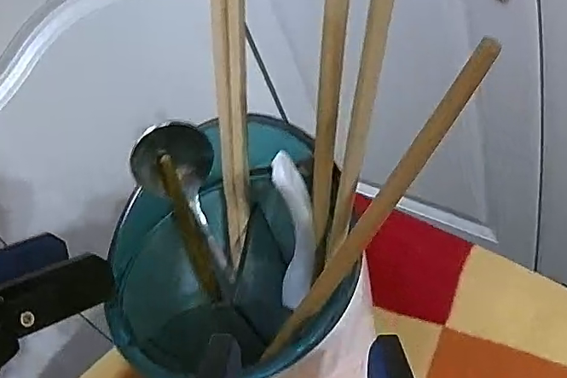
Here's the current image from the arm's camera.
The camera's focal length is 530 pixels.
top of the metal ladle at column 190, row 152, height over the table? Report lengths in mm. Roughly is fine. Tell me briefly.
Its top is 161 mm up.

